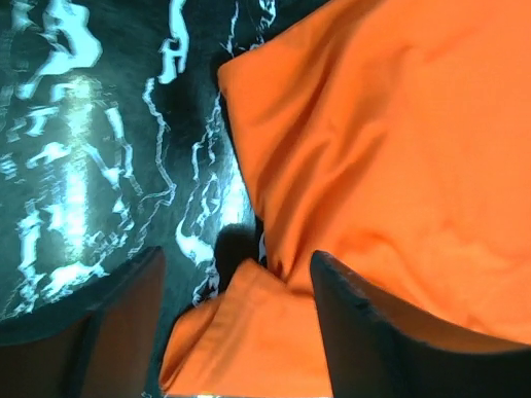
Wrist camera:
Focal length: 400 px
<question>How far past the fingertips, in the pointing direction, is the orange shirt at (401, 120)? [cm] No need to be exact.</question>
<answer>About 12 centimeters.</answer>
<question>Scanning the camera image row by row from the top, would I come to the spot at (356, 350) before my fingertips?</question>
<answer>No.</answer>
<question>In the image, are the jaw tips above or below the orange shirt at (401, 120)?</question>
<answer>Below.</answer>
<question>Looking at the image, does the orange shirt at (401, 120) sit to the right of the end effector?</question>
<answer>Yes.</answer>
